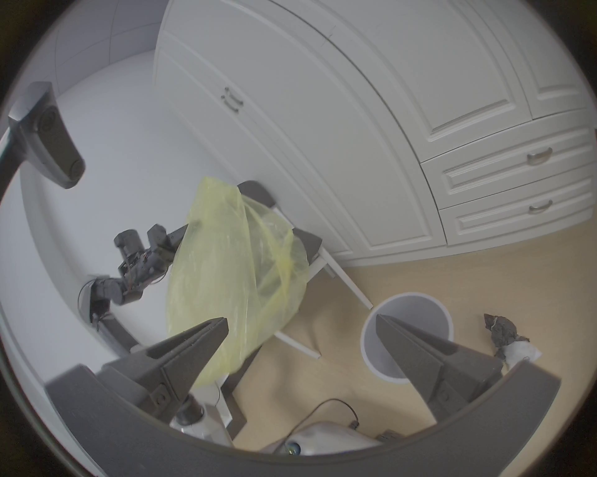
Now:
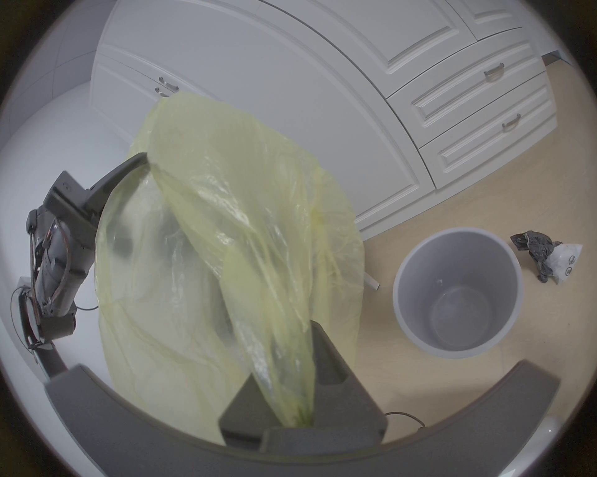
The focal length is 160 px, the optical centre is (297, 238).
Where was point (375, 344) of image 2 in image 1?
[351, 350]
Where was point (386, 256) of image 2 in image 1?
[386, 285]
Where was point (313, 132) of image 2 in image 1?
[351, 174]
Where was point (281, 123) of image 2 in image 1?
[326, 160]
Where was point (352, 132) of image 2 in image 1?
[383, 182]
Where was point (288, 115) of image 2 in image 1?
[333, 155]
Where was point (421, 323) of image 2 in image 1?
[383, 348]
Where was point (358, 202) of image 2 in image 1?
[376, 235]
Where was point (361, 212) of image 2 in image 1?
[377, 243]
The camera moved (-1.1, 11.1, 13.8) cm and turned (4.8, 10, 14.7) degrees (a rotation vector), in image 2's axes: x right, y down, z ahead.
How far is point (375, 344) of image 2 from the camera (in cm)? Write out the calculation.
Same point in image 1: (351, 350)
Lens distortion: too large to triangulate
Estimated depth ≈ 43.2 cm
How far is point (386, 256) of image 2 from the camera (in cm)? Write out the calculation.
Same point in image 1: (386, 285)
Lens distortion: too large to triangulate
Estimated depth ≈ 60.6 cm
